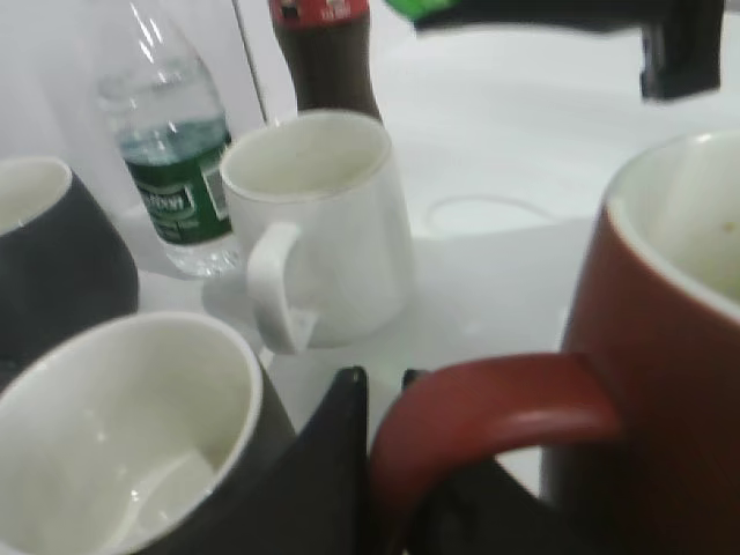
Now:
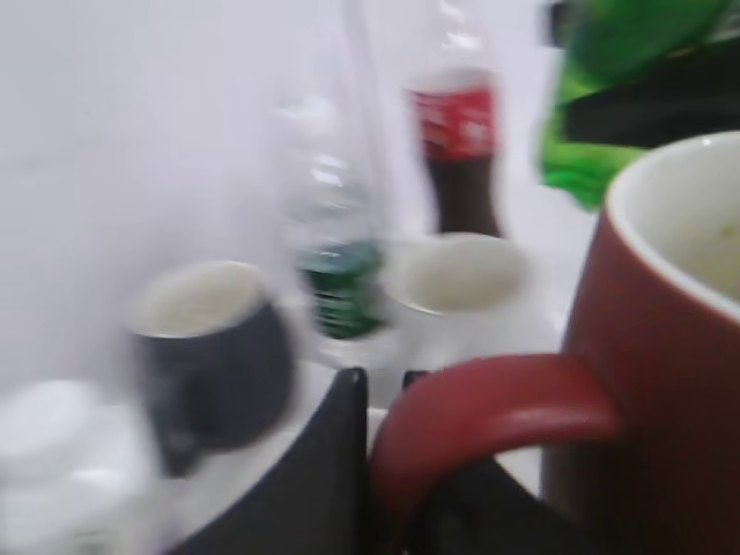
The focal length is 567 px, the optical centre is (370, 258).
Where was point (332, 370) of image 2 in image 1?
[177, 281]
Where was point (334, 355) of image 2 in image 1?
[176, 263]
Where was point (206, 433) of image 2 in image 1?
[8, 361]
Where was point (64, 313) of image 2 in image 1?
out of view
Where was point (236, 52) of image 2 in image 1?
out of view
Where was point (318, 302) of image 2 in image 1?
[147, 200]
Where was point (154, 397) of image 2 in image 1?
out of view
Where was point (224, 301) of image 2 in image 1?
[25, 204]
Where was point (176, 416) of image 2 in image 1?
out of view
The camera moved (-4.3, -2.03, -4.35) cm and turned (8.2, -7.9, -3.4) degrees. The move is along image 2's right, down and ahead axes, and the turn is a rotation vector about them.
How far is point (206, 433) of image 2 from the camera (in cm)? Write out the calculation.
Same point in image 1: (8, 361)
Lens distortion: small
With the camera's turn undone = (8, 361) rotated by (-8.2, 7.9, 3.4) degrees = (93, 418)
Parallax in x = 93 − 206 = -113 px
Pixels from centre = 93 − 370 = -277 px
Depth = (focal length × move right − pixels from centre × move ahead) ÷ parallax = (567 × (-4.3) − (-277) × (-4.35)) ÷ (-113) = (-2438.1 − 1204.95) ÷ (-113) = -3643.05 ÷ (-113) = 32.2 cm
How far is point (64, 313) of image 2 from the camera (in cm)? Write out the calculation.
Same point in image 1: out of view, so can't triangulate
Depth ≈ 35.8 cm
